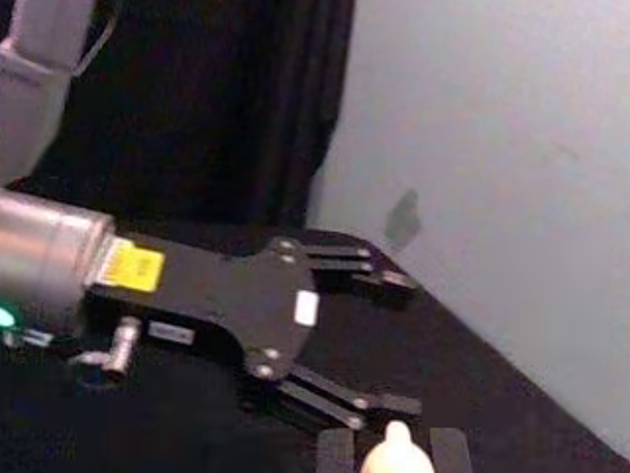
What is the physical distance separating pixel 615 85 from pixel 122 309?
0.40 meters

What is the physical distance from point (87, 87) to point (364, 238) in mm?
368

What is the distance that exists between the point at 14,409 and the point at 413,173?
0.47m

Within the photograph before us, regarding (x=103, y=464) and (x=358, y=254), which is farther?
(x=103, y=464)

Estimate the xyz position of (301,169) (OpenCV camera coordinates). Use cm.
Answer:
(-1.7, -8.7, 100.1)

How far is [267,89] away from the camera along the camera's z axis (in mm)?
968

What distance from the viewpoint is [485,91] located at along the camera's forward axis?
27.52 inches

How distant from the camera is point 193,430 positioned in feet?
1.63

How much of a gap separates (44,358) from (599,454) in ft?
1.29

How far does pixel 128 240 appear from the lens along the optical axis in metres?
0.36

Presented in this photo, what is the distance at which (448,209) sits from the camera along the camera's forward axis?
0.75 meters

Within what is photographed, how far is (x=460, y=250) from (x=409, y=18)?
0.27m

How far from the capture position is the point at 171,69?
36.91 inches

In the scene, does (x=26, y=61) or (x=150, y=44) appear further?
(x=150, y=44)

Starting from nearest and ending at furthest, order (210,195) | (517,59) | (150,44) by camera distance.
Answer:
1. (517,59)
2. (150,44)
3. (210,195)

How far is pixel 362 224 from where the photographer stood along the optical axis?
0.92m

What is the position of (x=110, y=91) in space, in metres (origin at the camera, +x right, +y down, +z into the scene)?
(-0.240, -0.172, 0.920)

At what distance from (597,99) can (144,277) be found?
385 mm

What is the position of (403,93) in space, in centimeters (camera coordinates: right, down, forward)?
(9.7, -15.6, 83.4)

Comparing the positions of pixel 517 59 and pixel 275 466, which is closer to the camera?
pixel 275 466

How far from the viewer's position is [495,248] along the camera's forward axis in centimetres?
68.3

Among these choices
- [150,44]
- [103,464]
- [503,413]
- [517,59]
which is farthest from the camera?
[150,44]

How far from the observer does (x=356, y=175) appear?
0.93 metres
